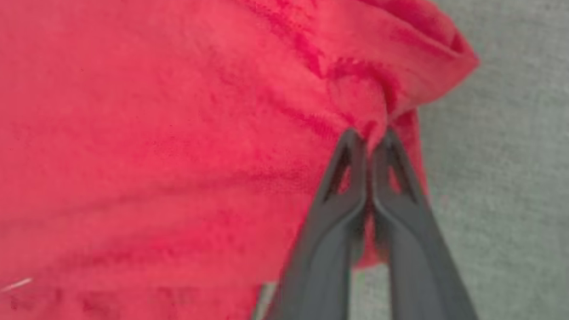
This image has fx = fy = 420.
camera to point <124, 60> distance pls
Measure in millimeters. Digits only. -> 157
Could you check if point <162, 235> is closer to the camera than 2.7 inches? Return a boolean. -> false
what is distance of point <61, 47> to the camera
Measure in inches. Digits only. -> 6
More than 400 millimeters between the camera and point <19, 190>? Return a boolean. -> false
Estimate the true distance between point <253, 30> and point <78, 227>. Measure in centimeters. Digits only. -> 9
